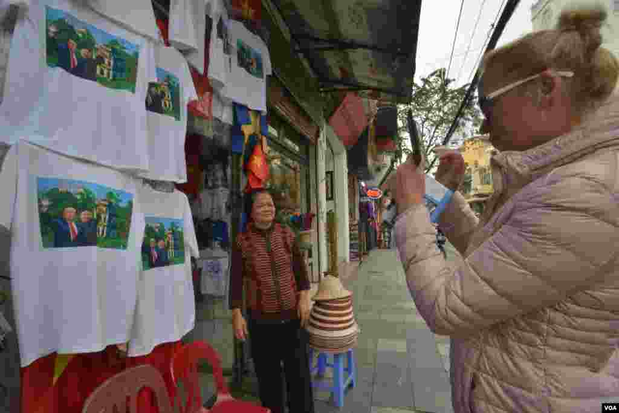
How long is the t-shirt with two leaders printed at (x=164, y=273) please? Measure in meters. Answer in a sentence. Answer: Taking its longest dimension, the t-shirt with two leaders printed at (x=164, y=273) measures about 0.695m.
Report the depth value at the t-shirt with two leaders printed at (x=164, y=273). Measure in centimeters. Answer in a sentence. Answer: The camera is separated from the t-shirt with two leaders printed at (x=164, y=273) by 172.6cm.
